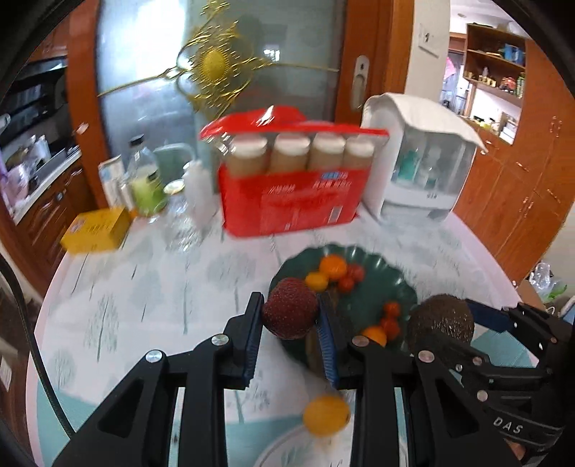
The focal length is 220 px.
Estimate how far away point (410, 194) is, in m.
0.41
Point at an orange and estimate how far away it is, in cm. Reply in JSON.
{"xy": [326, 415], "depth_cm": 17.7}
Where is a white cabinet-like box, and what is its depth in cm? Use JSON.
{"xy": [420, 161], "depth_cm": 39.4}
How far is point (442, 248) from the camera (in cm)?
44.3
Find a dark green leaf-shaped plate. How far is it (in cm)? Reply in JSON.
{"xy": [373, 298], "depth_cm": 33.3}
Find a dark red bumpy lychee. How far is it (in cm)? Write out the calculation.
Location: (289, 308)
Edge pixels: (269, 292), (312, 326)
Apparent size = √((312 - 269)² + (326 - 292)²) = 55 px
True size ≈ 2.7 cm
Distance from the camera = focal length × true size / apparent size = 220 × 2.7 / 55 = 10.8 cm
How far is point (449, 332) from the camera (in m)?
0.11
